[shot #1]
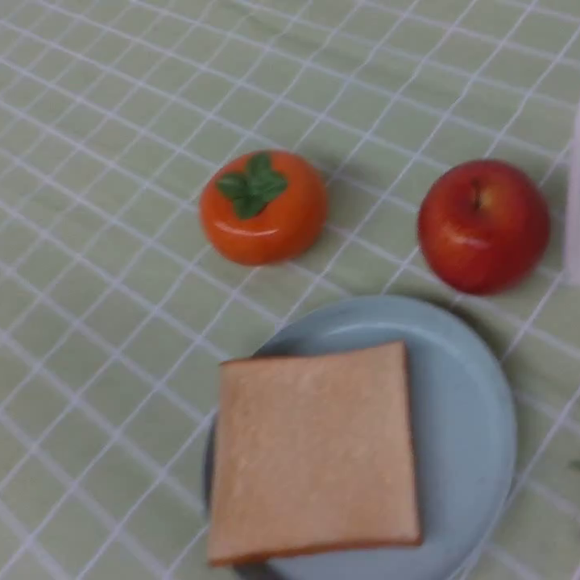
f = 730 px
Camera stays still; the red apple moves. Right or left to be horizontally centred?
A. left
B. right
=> A.
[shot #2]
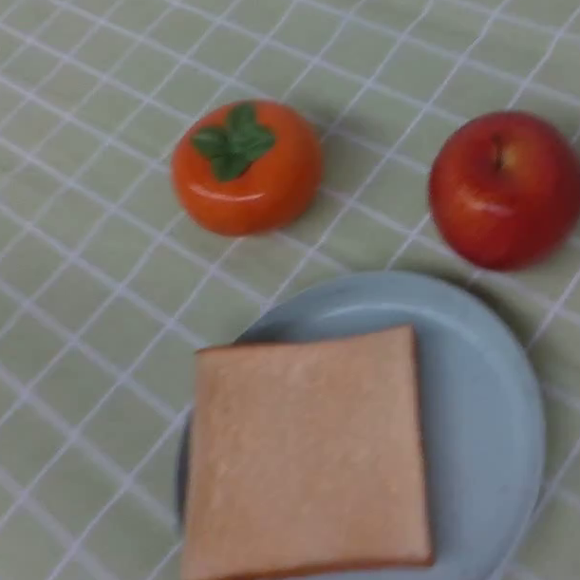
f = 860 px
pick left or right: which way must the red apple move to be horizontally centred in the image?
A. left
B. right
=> A.
